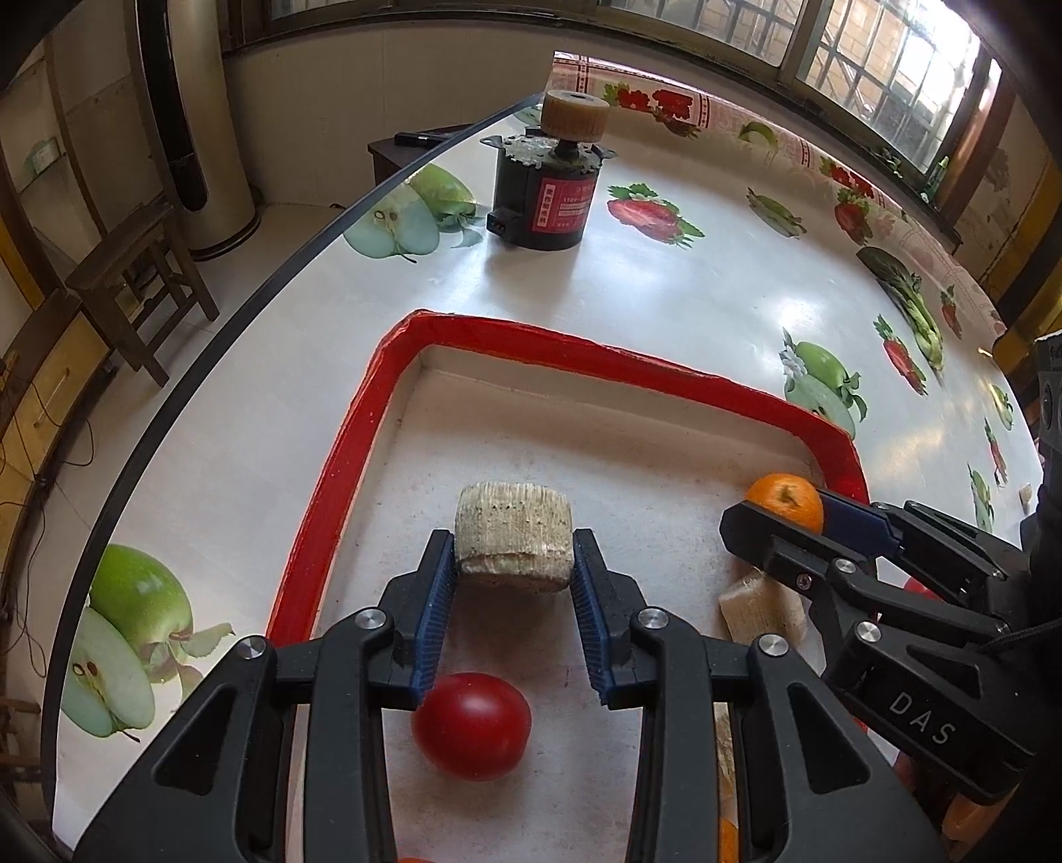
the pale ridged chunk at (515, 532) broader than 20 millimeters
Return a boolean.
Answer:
True
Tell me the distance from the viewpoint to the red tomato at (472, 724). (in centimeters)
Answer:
8.2 centimeters
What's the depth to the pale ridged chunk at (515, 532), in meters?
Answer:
0.105 meters
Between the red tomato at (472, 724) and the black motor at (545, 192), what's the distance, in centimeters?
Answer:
22.5 centimeters
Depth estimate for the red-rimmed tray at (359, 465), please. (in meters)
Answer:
0.125 meters
